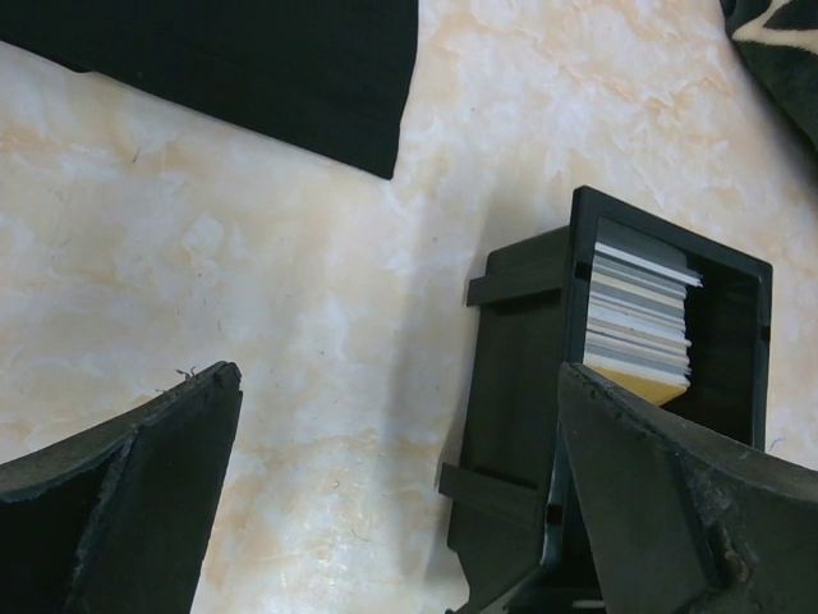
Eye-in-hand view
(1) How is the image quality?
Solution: The image is fairly clear but a little soft, with soft shadows and moderate lighting.
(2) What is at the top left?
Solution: A black cloth
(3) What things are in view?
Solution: A black plastic bin holding a stack of thin pale pieces, a black cloth, a dark patterned fabric and two gripper fingers are on or above a marbled surface.
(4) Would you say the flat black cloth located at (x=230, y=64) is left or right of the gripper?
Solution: left
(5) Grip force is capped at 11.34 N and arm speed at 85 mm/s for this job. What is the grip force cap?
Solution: The grip force is capped at 11.34 N.
